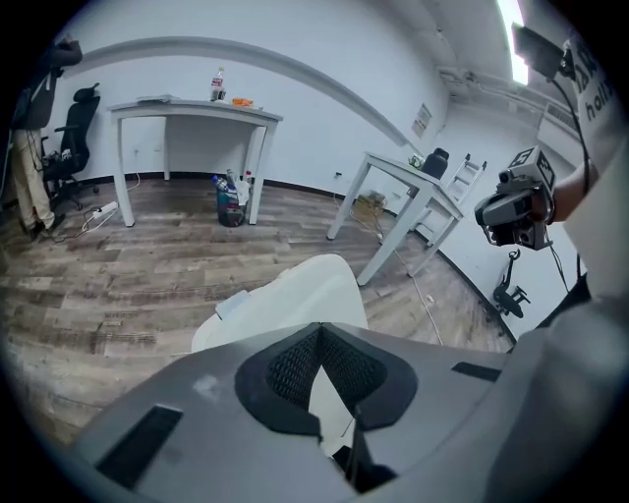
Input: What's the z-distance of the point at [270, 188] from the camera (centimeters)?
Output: 178.1 centimeters
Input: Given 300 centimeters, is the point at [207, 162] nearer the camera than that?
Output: Yes
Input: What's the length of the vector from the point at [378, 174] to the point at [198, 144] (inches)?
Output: 106.2 inches
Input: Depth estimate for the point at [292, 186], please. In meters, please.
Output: 1.960 meters
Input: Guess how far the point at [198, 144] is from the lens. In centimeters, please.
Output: 109.0 centimeters
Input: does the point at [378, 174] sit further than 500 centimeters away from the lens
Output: No
